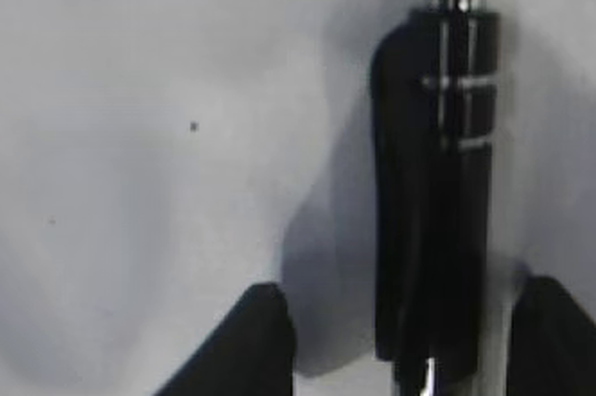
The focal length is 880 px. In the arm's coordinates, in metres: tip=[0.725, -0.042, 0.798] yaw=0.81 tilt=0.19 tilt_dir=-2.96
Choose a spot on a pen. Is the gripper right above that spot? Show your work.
Pen: at (433, 67)
Where the gripper would land: (395, 305)
Offset right in the picture ≈ 0.006 m
Offset up in the picture ≈ 0.035 m
Picture right, in the arm's axes = (cos(yaw), sin(yaw)) = (cos(0.81), sin(0.81)) = (0.689, 0.724)
Picture up, in the arm's axes = (-sin(yaw), cos(yaw)) = (-0.724, 0.689)
Move = offset right × picture right + offset up × picture up = 0.006 × (0.689, 0.724) + 0.035 × (-0.724, 0.689) = (-0.021, 0.028) m
New position = tip + move = (0.725, -0.042) + (-0.021, 0.028) = (0.704, -0.014) m
Distance to move = √((-0.021)² + 0.028²) = 0.035 m
Lined up (within 0.02 m)? 0.035 ≥ 0.02, so no
